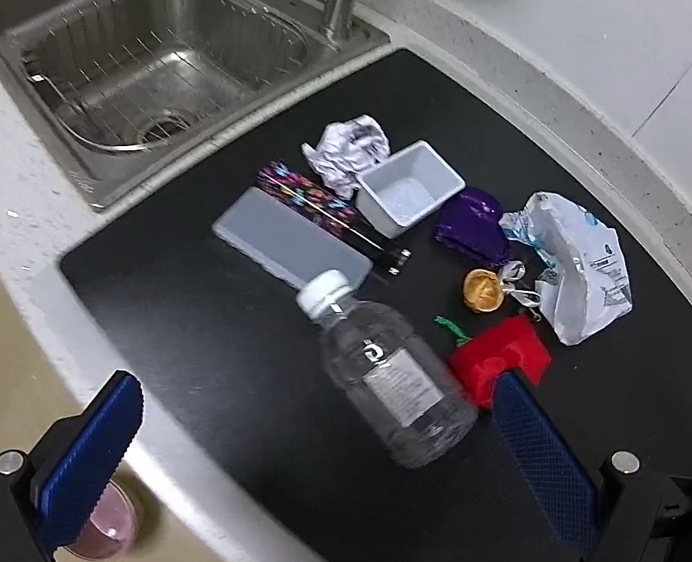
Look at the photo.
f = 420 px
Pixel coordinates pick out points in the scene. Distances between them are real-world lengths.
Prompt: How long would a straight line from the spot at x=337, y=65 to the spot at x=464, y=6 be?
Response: 0.19 metres.

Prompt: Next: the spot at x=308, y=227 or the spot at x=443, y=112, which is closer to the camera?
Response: The spot at x=308, y=227.

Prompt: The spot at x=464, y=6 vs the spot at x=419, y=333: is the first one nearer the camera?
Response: No.

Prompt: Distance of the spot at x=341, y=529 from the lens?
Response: 0.23 metres.

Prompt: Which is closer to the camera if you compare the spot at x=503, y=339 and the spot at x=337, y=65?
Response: The spot at x=503, y=339.

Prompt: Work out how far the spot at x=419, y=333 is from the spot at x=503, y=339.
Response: 0.06 metres.

